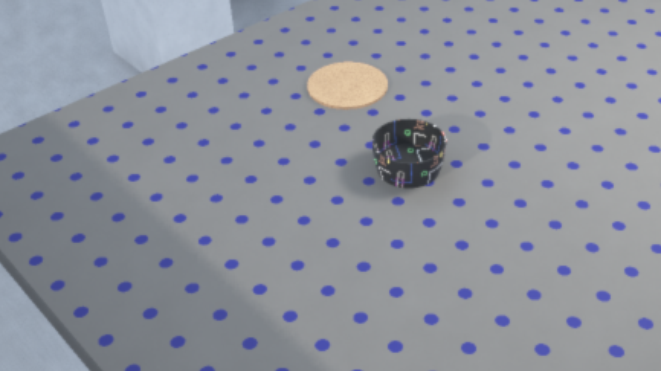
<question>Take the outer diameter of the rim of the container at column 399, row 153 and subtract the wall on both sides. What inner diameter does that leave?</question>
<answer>~72 mm.</answer>
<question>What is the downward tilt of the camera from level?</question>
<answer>~40°.</answer>
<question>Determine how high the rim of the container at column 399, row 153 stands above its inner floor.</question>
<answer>~29 mm.</answer>
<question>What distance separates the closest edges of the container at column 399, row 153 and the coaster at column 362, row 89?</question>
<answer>~84 mm.</answer>
